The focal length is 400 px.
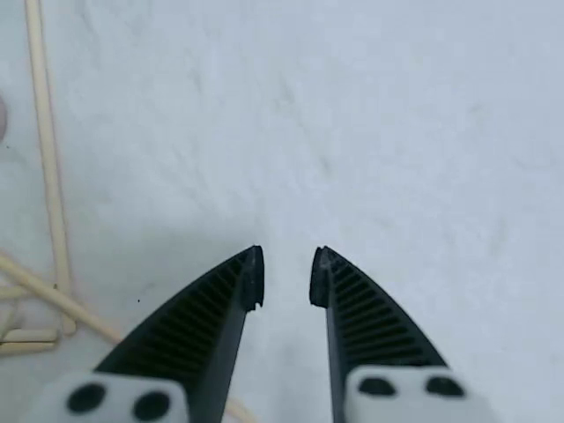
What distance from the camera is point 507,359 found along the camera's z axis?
16.7cm

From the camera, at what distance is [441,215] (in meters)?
0.17

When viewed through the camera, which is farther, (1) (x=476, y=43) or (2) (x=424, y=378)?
(1) (x=476, y=43)

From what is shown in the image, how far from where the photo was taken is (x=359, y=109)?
17.2cm

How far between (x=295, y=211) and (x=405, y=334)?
88 mm

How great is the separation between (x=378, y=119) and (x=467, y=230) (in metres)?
0.06

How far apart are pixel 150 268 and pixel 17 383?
8.2 centimetres

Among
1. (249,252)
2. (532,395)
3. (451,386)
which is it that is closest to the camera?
(451,386)

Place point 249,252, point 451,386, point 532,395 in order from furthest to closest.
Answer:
point 532,395 > point 249,252 > point 451,386

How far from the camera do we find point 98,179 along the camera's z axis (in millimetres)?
180

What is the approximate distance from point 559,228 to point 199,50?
0.558 feet

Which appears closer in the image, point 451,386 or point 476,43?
point 451,386

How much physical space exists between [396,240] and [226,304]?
0.09m

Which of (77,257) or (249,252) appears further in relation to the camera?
(77,257)

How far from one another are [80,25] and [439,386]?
0.646ft

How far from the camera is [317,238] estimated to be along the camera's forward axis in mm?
173

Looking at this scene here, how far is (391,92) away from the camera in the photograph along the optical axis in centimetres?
17.1

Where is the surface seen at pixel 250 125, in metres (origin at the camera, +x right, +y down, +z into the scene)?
(-0.012, -0.035, 0.176)

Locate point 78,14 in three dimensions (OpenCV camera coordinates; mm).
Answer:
(-90, -87, 182)

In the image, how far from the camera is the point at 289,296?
6.85 inches

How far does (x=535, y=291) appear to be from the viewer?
6.54 inches

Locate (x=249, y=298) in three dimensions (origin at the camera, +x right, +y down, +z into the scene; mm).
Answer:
(-8, 29, 124)

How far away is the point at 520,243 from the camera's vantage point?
0.17 m
